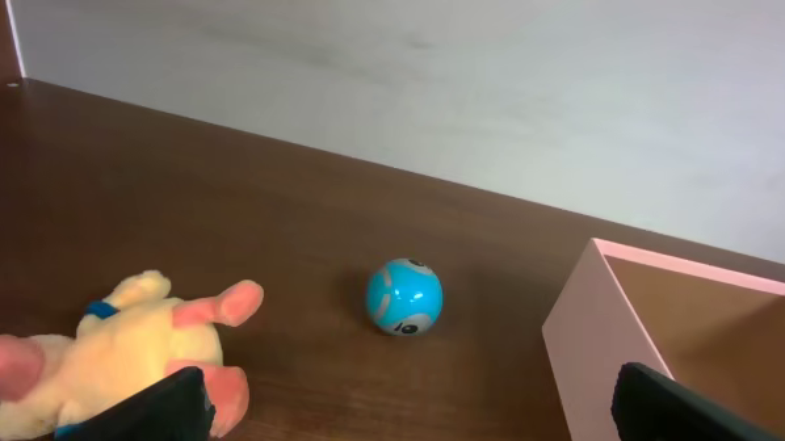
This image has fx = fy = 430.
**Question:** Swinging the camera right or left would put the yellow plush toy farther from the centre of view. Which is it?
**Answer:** Right

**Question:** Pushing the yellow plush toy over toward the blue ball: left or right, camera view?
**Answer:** Right

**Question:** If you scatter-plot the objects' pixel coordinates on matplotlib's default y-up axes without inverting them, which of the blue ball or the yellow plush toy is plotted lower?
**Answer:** The blue ball

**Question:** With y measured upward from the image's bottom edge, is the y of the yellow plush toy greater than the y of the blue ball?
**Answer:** No

